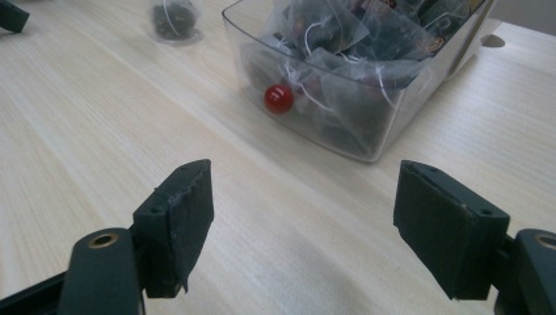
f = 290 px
- Guess how far the spot at pixel 433,75 is from the lens. (in cm) Number only.
= 17.6
- How far from the camera would you say the spot at pixel 154,54 is? (in cm) Number only.
= 25.7
- Depth-wise, which is further back, the spot at pixel 104,243 or the spot at pixel 181,126?
= spot at pixel 181,126
- Please report the distance between the lens and the spot at pixel 196,22. (in cm) Number only.
= 26.3
- Can you tell how far the spot at pixel 493,231 is from the camera? (in cm) Number only.
= 6.4
- how far between the spot at pixel 154,54 and the spot at pixel 181,126
(in cm) Number only.
= 10.8
- Estimate how far from the lens the spot at pixel 24,24 is. (in cm) Number only.
= 26.6
